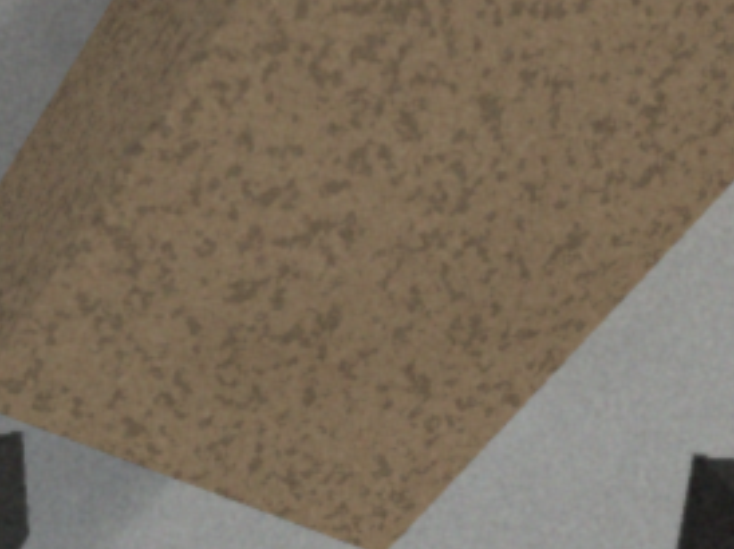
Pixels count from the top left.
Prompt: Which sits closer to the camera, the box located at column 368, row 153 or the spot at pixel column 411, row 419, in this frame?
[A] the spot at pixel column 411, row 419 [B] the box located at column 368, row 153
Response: [B] the box located at column 368, row 153

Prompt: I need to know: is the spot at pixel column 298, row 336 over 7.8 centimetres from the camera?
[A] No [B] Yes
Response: [B] Yes

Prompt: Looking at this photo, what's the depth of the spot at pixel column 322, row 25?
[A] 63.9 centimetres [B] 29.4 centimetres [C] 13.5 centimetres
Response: [C] 13.5 centimetres

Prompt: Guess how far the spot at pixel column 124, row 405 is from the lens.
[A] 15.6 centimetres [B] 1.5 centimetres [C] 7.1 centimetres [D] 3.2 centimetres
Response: [A] 15.6 centimetres

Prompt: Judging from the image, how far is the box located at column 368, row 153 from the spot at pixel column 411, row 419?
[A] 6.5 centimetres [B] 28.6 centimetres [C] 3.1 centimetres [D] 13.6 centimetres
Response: [A] 6.5 centimetres

